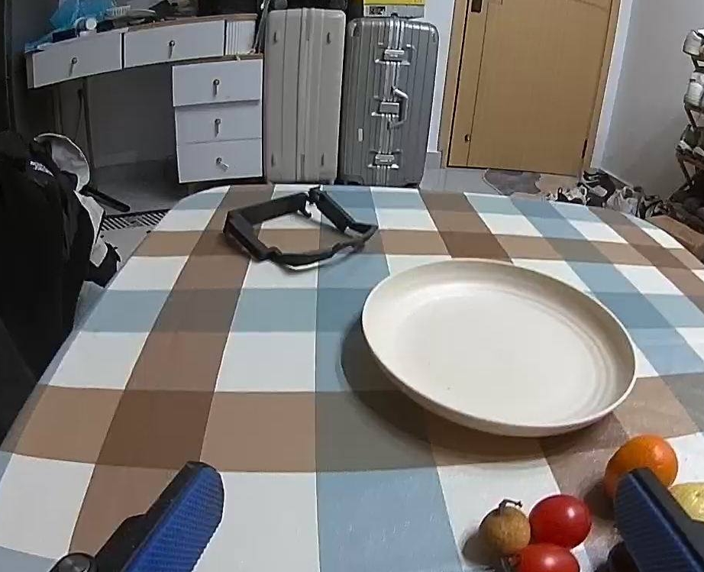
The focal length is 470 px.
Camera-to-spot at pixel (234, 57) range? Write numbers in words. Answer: five feet
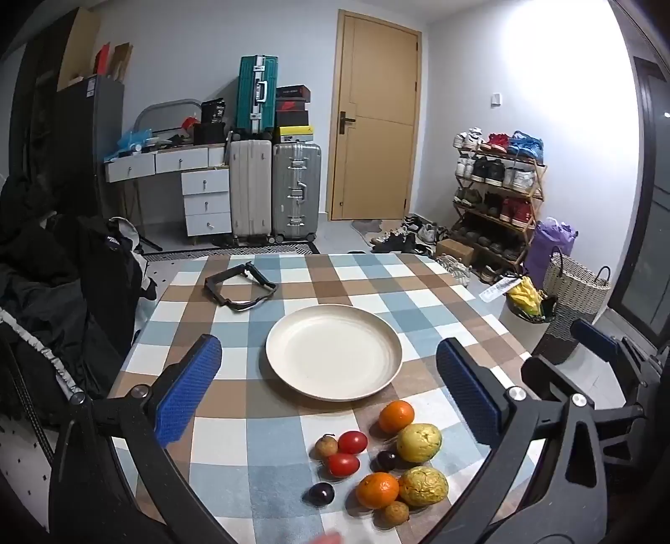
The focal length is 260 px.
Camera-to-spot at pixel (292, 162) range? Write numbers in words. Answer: six feet
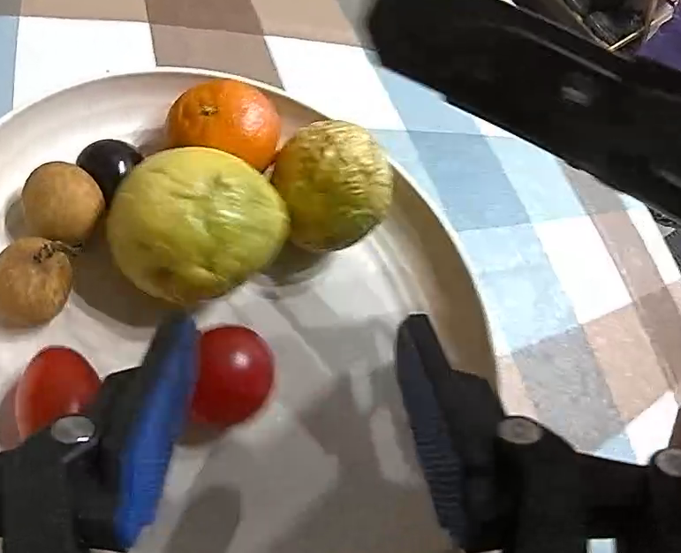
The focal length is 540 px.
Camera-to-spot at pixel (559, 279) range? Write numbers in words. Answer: one foot
